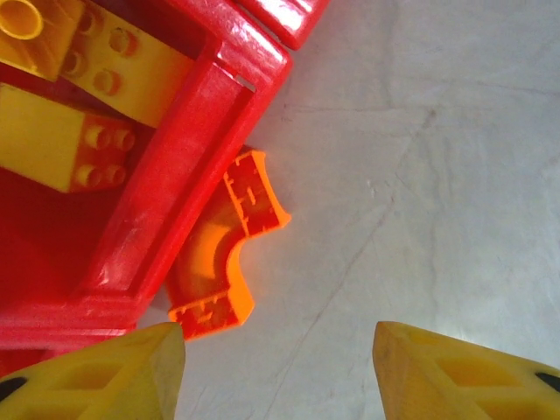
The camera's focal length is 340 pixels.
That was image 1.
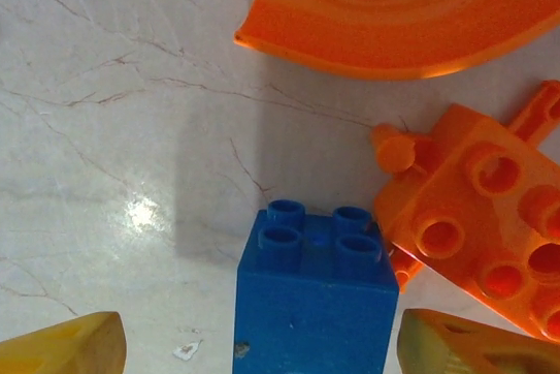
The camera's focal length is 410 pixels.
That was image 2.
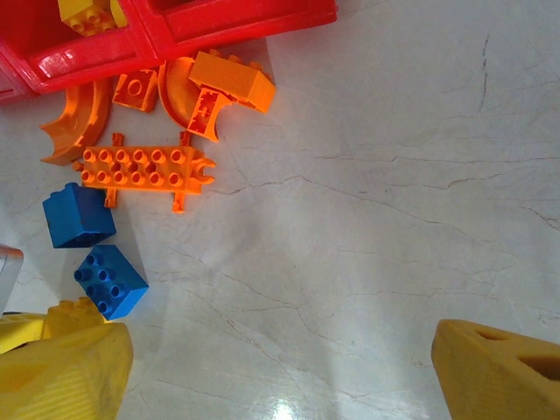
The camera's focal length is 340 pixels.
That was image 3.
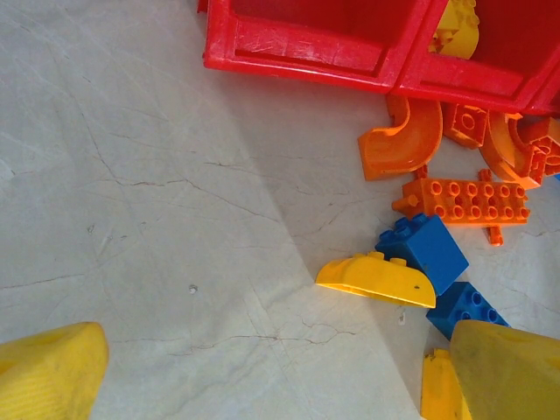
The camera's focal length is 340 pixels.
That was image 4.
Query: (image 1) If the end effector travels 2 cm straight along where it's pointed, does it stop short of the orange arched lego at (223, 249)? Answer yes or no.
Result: yes
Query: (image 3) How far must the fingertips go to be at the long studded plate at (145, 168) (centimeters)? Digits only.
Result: 19.3
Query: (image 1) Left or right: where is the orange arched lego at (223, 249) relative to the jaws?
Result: left
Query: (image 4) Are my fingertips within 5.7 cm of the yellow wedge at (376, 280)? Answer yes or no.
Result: no
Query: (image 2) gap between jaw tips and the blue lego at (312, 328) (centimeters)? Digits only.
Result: 1.6
